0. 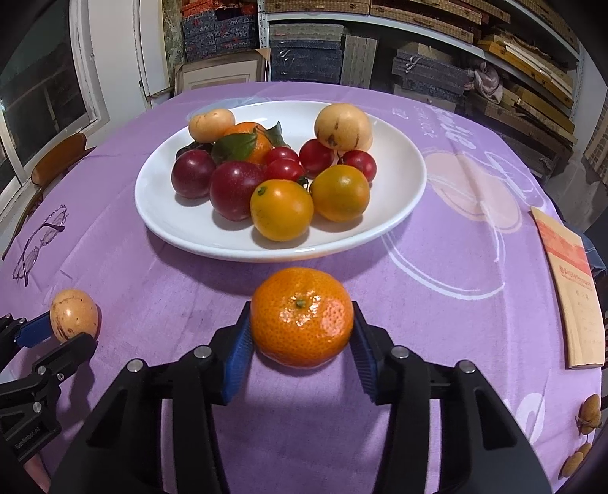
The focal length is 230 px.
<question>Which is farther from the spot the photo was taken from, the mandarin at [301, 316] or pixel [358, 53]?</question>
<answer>Pixel [358, 53] is deeper.</answer>
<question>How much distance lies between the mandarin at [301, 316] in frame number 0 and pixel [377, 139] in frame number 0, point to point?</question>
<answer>Around 21.2cm, point to point.</answer>
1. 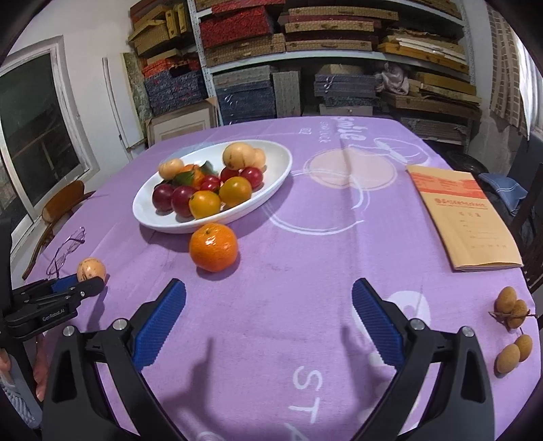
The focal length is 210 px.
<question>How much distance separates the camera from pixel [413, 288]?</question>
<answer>About 14.8cm.</answer>
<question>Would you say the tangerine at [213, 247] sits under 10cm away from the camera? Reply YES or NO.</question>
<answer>NO</answer>
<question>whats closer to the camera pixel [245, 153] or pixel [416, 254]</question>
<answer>Pixel [416, 254], by the look of it.</answer>
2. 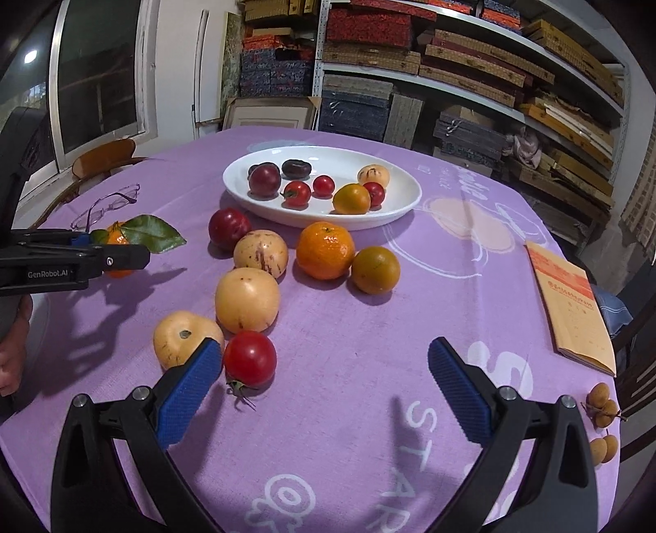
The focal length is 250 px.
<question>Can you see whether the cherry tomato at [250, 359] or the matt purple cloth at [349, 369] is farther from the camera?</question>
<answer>The matt purple cloth is the farther one.</answer>
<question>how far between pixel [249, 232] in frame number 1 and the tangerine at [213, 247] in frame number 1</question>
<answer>I get 6.7cm.</answer>
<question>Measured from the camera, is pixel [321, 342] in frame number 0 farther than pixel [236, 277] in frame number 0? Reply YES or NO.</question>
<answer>NO</answer>
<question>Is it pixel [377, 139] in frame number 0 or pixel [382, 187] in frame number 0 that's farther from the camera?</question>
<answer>That would be pixel [377, 139] in frame number 0.</answer>
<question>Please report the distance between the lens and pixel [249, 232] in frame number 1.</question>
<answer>24.0cm or so.</answer>
